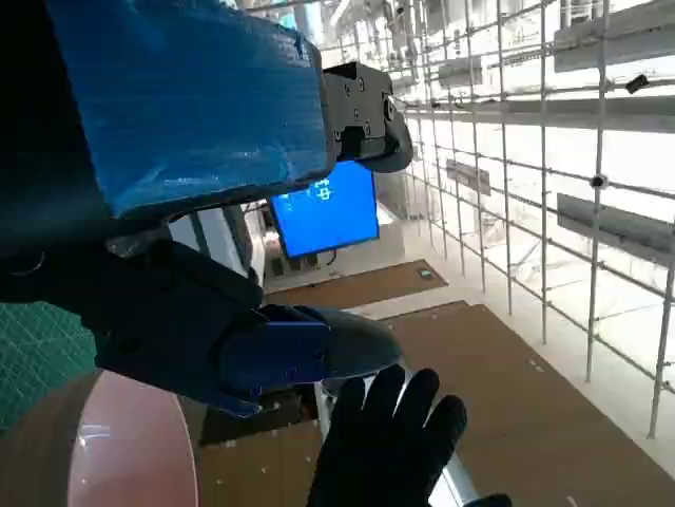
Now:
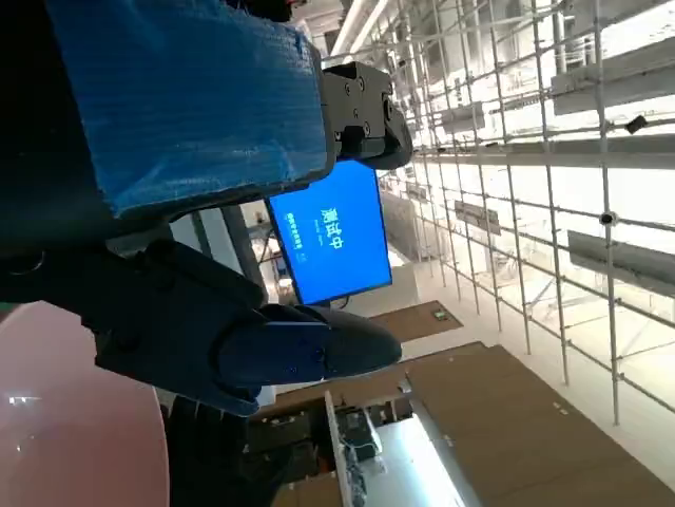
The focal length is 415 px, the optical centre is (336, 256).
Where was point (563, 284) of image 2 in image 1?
[549, 247]
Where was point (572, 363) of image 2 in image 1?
[551, 324]
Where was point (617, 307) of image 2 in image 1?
[599, 271]
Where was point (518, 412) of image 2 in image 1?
[496, 368]
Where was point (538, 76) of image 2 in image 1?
[541, 29]
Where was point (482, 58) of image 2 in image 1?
[485, 8]
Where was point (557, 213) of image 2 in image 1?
[548, 175]
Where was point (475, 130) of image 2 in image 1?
[471, 86]
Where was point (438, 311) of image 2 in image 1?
[424, 269]
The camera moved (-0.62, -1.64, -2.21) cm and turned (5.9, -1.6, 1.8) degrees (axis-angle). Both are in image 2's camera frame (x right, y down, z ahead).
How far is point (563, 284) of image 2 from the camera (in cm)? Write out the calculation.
Same point in image 1: (549, 247)
Lens distortion: small
Corrected for the turn = (549, 247) rotated by (-5.9, 1.6, -1.8) degrees = (565, 283)
Shift in x = 565 - 563 = 2 px, too small to triangulate
Estimated depth ~ 340.5 cm
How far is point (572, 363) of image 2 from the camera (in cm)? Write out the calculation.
Same point in image 1: (551, 324)
Lens distortion: small
Corrected for the turn = (551, 324) rotated by (-5.9, 1.6, -1.8) degrees = (574, 363)
Shift in x = 574 - 572 = 2 px, too small to triangulate
Estimated depth ~ 338.0 cm
